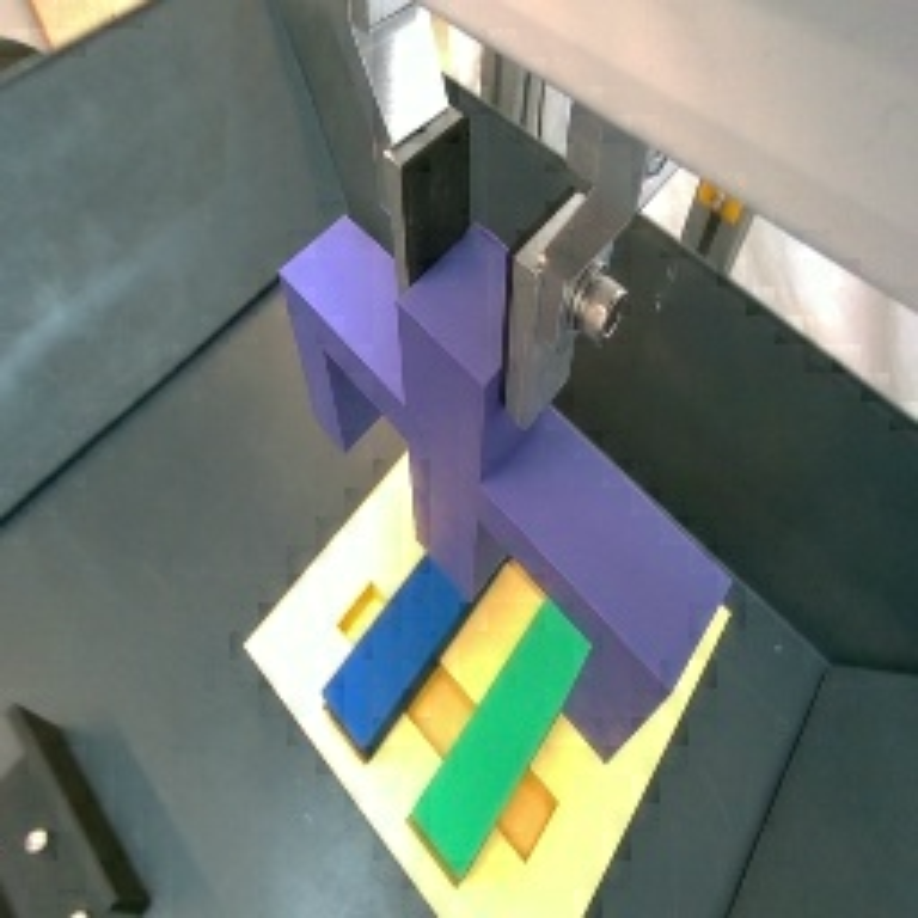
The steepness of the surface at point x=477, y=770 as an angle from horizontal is 1 deg.
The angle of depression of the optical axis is 58 deg.
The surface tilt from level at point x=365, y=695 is 2 deg.
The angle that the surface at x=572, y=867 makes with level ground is 0 deg.
